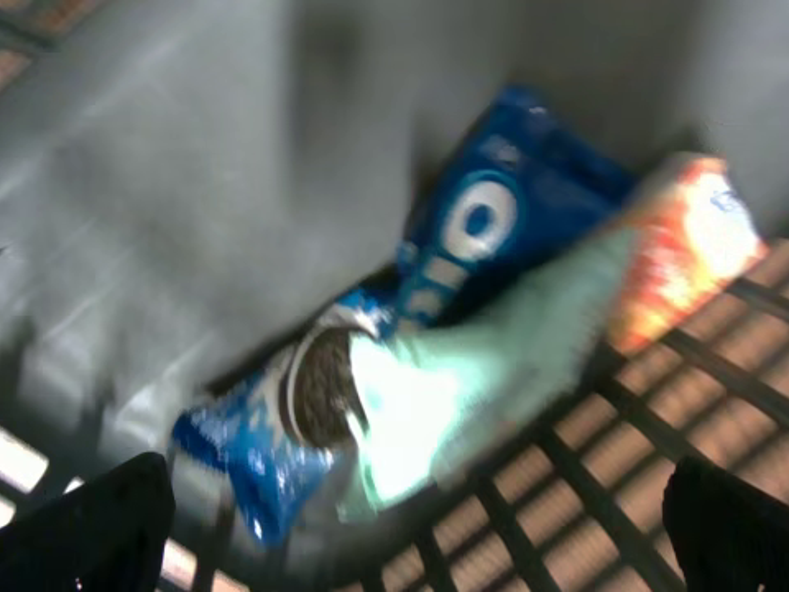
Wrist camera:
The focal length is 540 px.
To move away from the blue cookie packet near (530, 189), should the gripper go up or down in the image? down
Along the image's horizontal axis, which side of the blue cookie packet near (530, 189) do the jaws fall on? left
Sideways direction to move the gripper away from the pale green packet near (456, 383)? left
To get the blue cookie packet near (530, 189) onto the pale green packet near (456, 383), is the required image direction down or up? down
